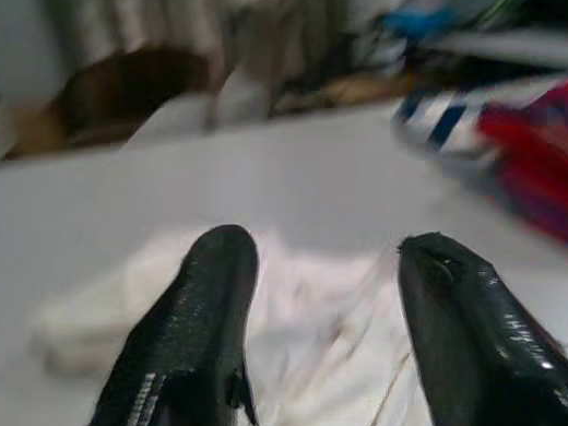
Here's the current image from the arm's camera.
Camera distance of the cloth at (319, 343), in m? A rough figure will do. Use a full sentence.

The cloth at (319, 343) appears at a camera distance of 0.30 m.

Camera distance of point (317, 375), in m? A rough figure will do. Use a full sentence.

Point (317, 375) appears at a camera distance of 0.28 m.

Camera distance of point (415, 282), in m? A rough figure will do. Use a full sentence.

Point (415, 282) appears at a camera distance of 0.09 m.

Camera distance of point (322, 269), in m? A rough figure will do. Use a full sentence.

Point (322, 269) appears at a camera distance of 0.37 m.

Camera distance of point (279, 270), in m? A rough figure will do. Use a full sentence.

Point (279, 270) appears at a camera distance of 0.37 m.

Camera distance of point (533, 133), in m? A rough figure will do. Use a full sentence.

Point (533, 133) appears at a camera distance of 0.40 m.

